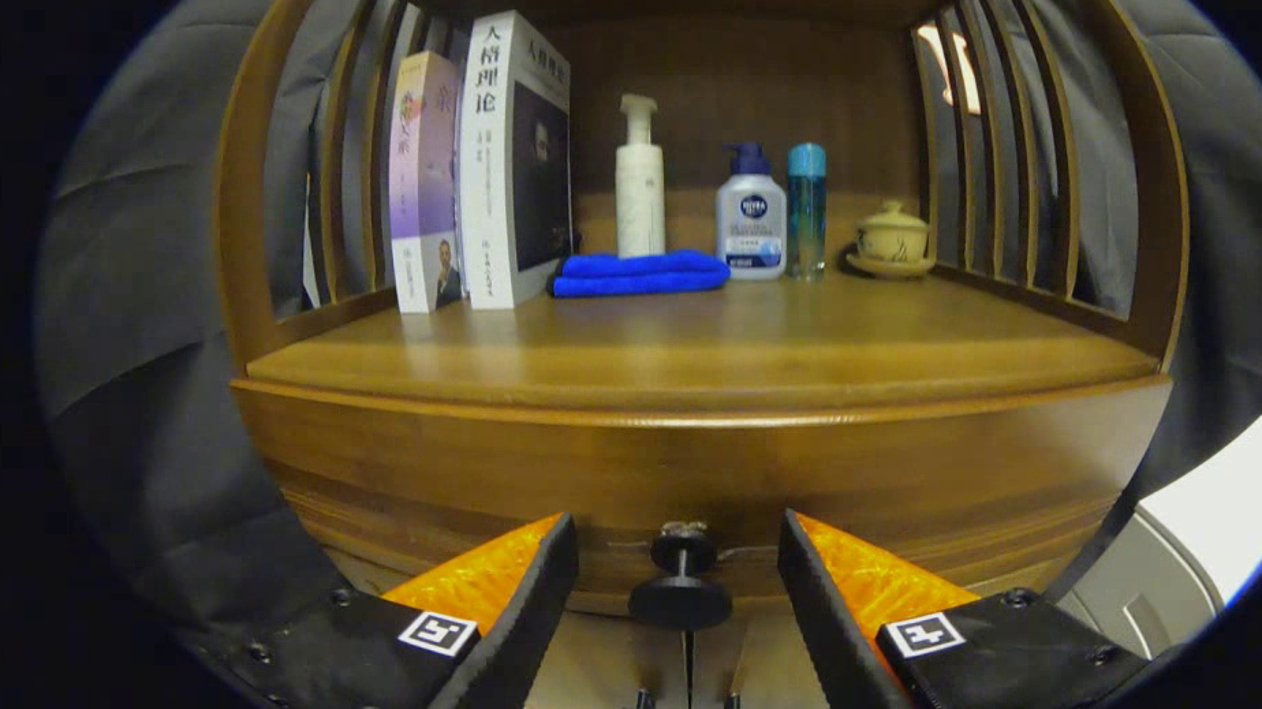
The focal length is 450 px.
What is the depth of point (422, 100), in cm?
23.8
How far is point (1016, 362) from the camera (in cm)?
16.9
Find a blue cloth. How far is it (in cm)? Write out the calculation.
Pixel: (682, 269)
Opposite edges: (554, 277), (729, 268)
Apparent size = √((729 − 554)² + (277 − 268)²) = 175 px
Real size ≈ 13.2 cm
Depth = focal length × real size / apparent size = 450 × 13.2 / 175 = 33.9 cm
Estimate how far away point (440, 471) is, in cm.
15.8
